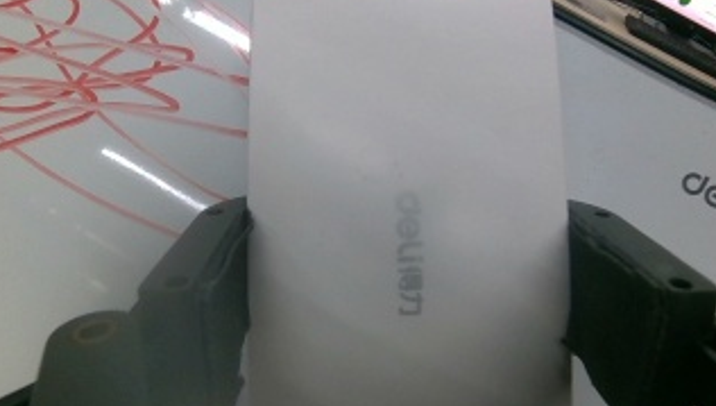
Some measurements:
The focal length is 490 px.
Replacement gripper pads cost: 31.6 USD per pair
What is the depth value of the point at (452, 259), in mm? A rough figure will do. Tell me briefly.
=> Roughly 88 mm from the viewpoint.
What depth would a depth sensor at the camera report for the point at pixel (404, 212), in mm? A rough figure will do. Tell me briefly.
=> About 89 mm.
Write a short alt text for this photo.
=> A dark two-fingered gripper holds a pale rectangular object above a white surface marked with red scribbles.
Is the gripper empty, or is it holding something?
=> Holding something
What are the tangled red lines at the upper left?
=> They are red scribbles drawn on a glossy white surface.
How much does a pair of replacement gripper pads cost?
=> A pair of replacement gripper pads costs 31.6 USD.
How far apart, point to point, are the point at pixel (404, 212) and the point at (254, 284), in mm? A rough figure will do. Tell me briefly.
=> Roughly 31 mm in a straight line.
